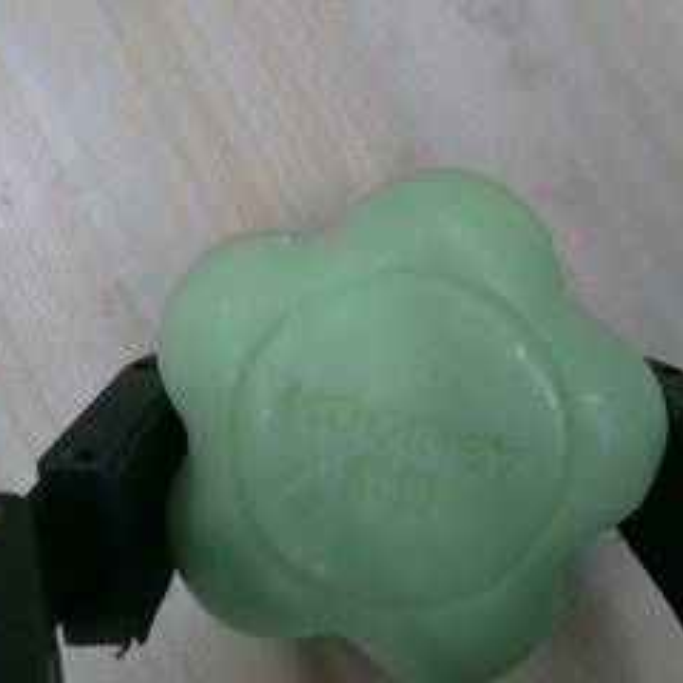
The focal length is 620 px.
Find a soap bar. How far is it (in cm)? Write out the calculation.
Location: (425, 416)
Opposite edges: (190, 438), (664, 414)
Size in pixels = sqrt((664 - 190)^2 + (438 - 414)^2) = 475 px
Actual size: about 5.5 cm
Distance from the camera = focal length * actual size / size in pixels = 620 * 5.5 / 475 = 7.2 cm
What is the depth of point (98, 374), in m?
0.11
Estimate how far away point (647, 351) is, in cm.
10.9
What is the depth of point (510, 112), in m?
0.11
